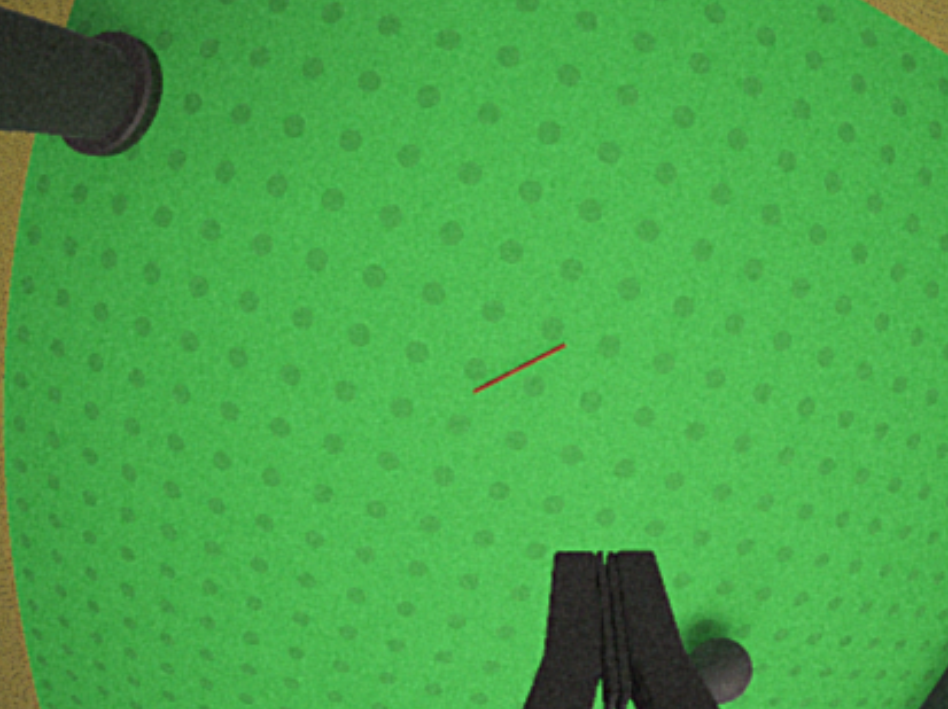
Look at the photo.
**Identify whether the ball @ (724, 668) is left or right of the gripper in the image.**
right

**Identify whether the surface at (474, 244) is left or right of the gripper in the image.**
left

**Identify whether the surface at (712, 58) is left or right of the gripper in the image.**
right

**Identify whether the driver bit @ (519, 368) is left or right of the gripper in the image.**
left

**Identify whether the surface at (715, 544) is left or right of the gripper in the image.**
right

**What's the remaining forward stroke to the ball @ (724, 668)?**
0.177 m

